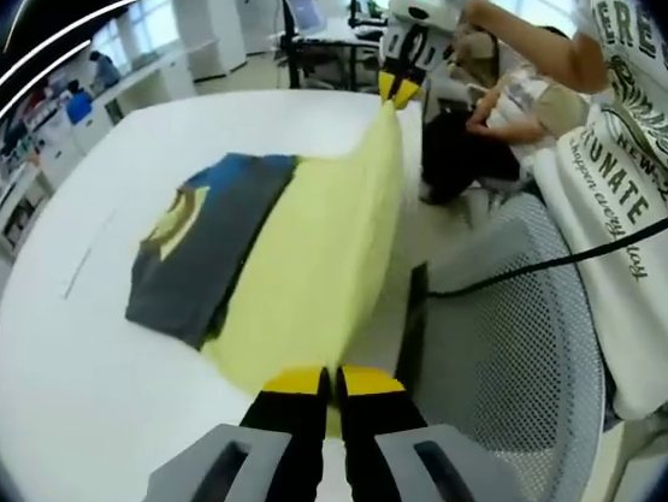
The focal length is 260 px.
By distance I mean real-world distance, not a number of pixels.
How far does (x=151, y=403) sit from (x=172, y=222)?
0.883ft

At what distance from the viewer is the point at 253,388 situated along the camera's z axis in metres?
0.221

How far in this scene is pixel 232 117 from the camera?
540 mm

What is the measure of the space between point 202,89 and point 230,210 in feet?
12.332

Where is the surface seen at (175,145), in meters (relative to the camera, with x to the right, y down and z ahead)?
(-0.383, -0.260, 0.495)

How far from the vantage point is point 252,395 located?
0.716ft

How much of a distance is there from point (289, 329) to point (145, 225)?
1.055 feet

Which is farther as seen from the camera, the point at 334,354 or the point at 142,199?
the point at 142,199

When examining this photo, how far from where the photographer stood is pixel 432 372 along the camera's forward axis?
0.675 ft

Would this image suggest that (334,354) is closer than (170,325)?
Yes

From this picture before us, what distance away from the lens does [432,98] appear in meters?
1.263

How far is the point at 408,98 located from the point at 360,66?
225.6cm

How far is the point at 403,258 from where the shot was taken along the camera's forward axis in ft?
1.004

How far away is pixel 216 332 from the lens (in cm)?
25.3

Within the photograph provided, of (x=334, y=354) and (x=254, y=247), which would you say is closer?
(x=334, y=354)

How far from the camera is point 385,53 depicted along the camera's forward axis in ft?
0.788

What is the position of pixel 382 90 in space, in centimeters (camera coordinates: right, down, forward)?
(6.0, -19.9, 27.0)
